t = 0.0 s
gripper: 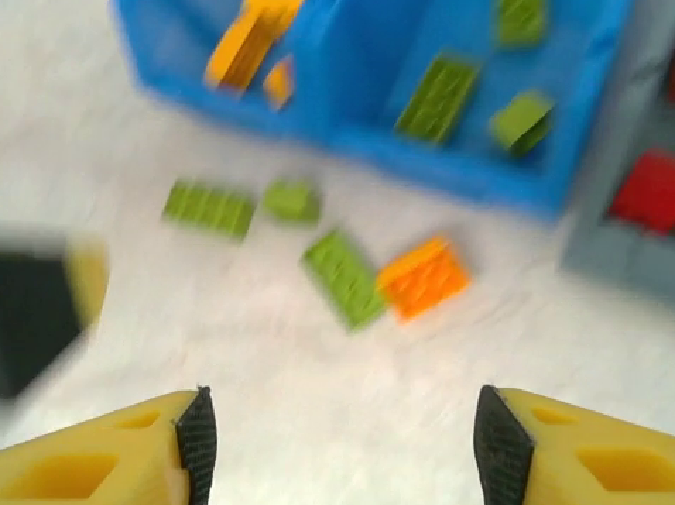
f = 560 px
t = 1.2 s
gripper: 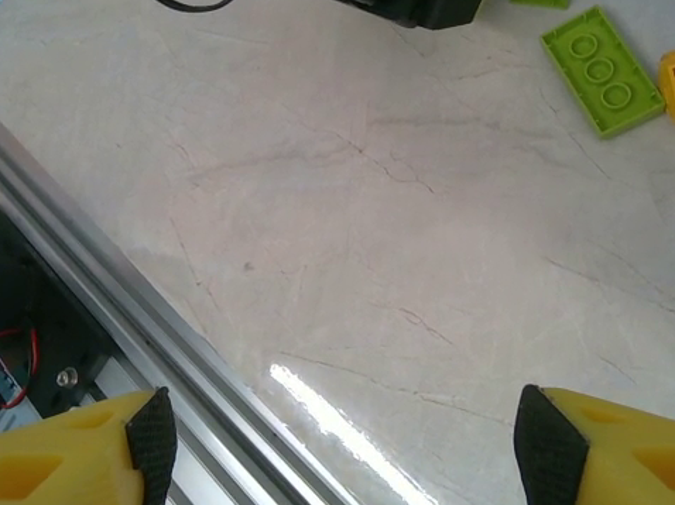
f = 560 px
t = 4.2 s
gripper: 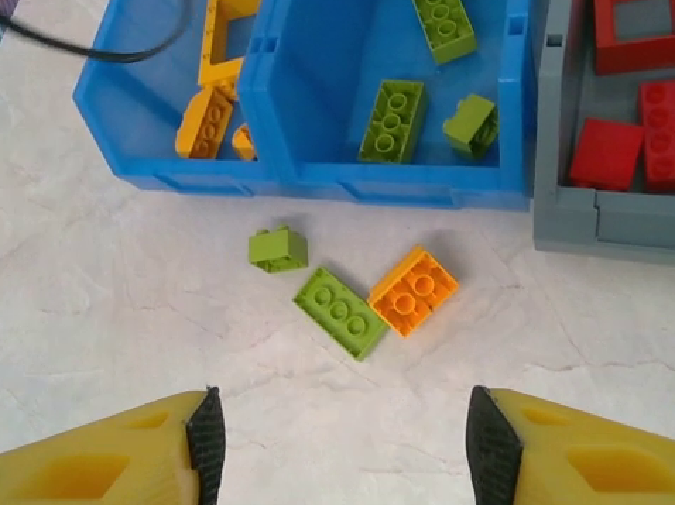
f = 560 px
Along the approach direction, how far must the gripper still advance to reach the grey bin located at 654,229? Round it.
0.17 m
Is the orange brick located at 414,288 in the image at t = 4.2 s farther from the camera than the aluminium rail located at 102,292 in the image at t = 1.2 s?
no
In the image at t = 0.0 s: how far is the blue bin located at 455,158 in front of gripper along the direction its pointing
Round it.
0.23 m
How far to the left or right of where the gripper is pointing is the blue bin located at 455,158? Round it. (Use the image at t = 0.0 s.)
right by 0.07 m
